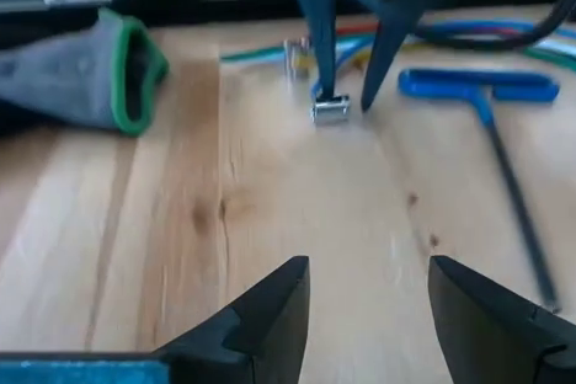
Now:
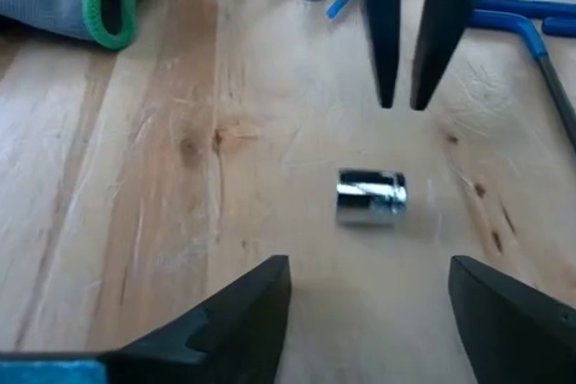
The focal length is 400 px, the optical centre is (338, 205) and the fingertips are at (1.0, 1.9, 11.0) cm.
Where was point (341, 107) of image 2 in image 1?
[323, 176]
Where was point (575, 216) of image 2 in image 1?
[512, 257]
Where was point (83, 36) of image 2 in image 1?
[110, 125]
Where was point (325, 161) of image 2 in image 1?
[310, 224]
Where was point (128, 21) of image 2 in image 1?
[146, 109]
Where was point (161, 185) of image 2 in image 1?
[179, 248]
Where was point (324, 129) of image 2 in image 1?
[309, 195]
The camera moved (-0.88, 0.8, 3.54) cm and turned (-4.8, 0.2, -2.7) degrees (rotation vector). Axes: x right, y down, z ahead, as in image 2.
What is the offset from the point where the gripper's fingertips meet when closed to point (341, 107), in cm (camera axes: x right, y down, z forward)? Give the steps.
In image 1: (323, 176)
Lens distortion: small
With the camera's turn undone = (323, 176) rotated by (4.8, -0.2, 2.7) degrees = (324, 141)
Disparity in y = 141 - 107 = 34 px
Pixels from centre = 141 - 205 = -64 px
Depth = (focal length × move down - pixels from centre × move ahead) / disparity = (400 × 0.8 - (-64) × 3.54) / 34 = (320 - (-226.56)) / 34 = 546.56 / 34 = 16.1 cm
Right of the camera = (x - centre x) × depth / focal length = (341 - 338) × 16.1 / 400 = 0.1 cm
Down from the camera = (y - centre y) × depth / focal length = (107 - 205) × 16.1 / 400 = -3.9 cm
Offset = (right, down, depth) - fingertips = (0.1, -3.9, 16.1) - (1.0, 1.9, 11.0) = (-0.9, -5.8, 5.1) cm
Between the fingers? no
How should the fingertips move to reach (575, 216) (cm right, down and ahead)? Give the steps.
In image 1: (512, 257)
Lens distortion: small
With the camera's turn undone = (512, 257) rotated by (4.8, -0.2, 2.7) degrees = (507, 231)
Disparity in x = 507 - 575 = -68 px
Pixels from centre = 507 - 338 = 169 px
Depth = (focal length × move right - pixels from centre × move ahead) / disparity = (400 × (-0.88) - 169 × 3.54) / (-68) = (-352 - 598.26) / (-68) = -950.26 / (-68) = 14.0 cm
Right of the camera = (x - centre x) × depth / focal length = (575 - 338) × 14.0 / 400 = 8.3 cm
Down from the camera = (y - centre y) × depth / focal length = (216 - 205) × 14.0 / 400 = 0.4 cm
Offset = (right, down, depth) - fingertips = (8.3, 0.4, 14.0) - (1.0, 1.9, 11.0) = (7.3, -1.5, 3.0) cm
Between the fingers? no
